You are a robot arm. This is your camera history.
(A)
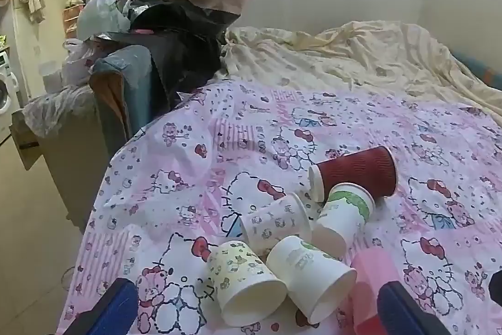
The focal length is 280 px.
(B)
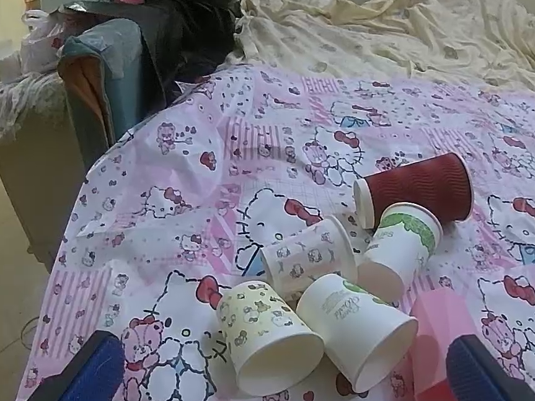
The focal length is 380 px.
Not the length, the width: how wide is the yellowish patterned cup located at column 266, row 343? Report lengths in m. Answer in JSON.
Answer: {"estimate_m": 0.060}
